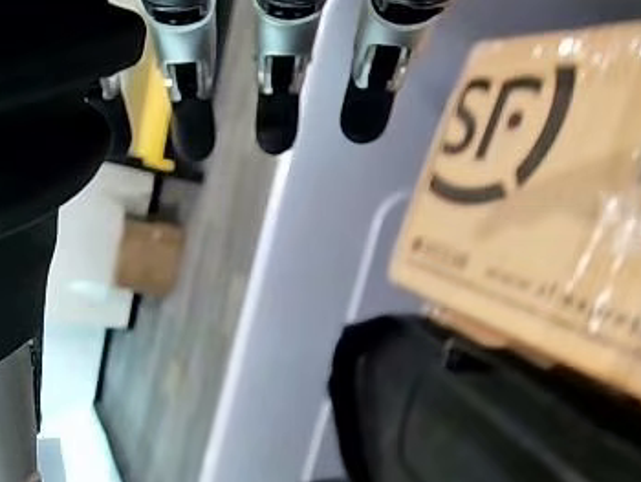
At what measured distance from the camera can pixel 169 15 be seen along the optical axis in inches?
5.28

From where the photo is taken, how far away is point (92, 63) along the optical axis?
2.17 inches

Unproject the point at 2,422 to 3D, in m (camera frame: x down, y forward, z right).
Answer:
(0.024, 0.073, -0.043)

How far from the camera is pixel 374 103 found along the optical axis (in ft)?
0.554

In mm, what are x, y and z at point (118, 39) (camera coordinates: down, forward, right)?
(-21, 57, -21)

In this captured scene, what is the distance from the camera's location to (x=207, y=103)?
16.8cm

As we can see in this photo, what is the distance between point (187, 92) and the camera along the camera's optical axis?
0.528 feet

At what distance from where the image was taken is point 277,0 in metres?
0.134

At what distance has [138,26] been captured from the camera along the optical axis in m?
0.061

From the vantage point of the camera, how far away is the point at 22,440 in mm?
78

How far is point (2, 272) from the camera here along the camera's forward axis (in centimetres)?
6.2
